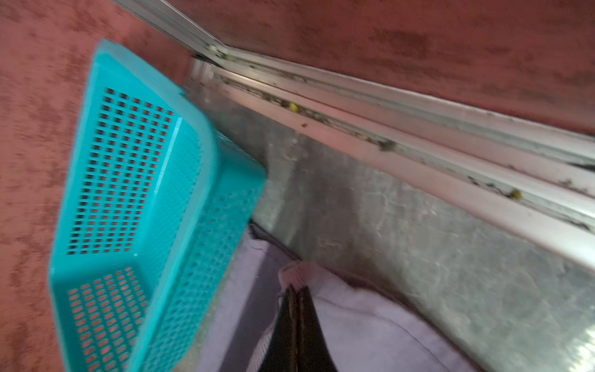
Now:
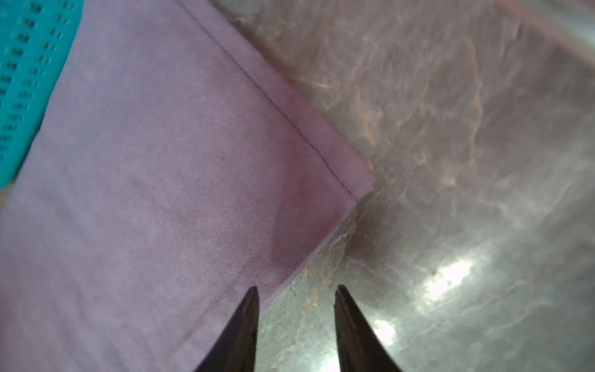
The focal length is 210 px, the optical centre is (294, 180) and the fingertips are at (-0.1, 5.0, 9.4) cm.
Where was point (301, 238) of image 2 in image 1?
out of view
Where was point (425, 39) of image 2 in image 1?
[487, 268]
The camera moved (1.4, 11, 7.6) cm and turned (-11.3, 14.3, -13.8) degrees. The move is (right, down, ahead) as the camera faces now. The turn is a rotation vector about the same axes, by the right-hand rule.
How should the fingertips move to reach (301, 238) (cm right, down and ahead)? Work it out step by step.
Match in image 1: out of view, so can't triangulate
Estimated depth ≈ 11.1 cm
Right of the camera ≈ 0.4 cm
Down from the camera ≈ 2.9 cm
From the fingertips = (right, down, depth) − fingertips = (0.4, 2.9, 11.1) − (-0.1, 5.0, 9.4) = (0.5, -2.1, 1.7) cm
Would the fingertips close on that exact spot? no
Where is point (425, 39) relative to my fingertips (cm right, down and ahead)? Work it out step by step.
Match in image 1: (487, 268)
Lens distortion: small
With the camera's turn undone = (487, 268) rotated by (11.3, -14.3, 13.8) degrees = (383, 242)
Disparity in y = 242 − 39 = 203 px
Pixels from centre = 242 − 180 = 62 px
Depth = (focal length × move down − pixels from centre × move ahead) / disparity = (210 × 11 − 62 × 7.6) / 203 = (2310 − 471.2) / 203 = 1838.8 / 203 = 9.1 cm
Right of the camera ≈ 5.7 cm
Down from the camera ≈ -5.7 cm
From the fingertips = (right, down, depth) − fingertips = (5.7, -5.7, 9.1) − (-0.1, 5.0, 9.4) = (5.8, -10.7, -0.3) cm
Would the fingertips close on that exact spot? no
